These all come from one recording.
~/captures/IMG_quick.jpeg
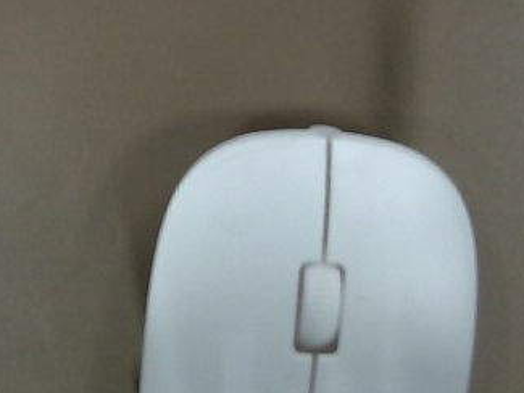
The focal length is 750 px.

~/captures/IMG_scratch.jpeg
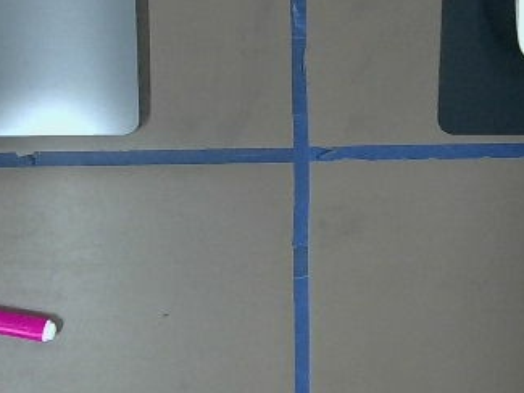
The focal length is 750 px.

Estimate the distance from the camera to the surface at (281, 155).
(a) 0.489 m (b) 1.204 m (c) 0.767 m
(a) 0.489 m
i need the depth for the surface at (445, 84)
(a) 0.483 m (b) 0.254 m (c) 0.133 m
(a) 0.483 m
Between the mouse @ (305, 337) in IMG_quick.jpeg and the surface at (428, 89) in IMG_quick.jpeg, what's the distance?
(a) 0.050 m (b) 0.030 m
(a) 0.050 m
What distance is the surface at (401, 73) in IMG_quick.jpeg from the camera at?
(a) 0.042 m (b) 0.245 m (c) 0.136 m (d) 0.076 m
(c) 0.136 m
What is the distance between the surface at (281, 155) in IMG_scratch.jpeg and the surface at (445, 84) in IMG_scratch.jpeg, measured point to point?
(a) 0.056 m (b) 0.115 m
(b) 0.115 m
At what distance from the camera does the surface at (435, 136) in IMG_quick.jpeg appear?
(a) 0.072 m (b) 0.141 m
(b) 0.141 m
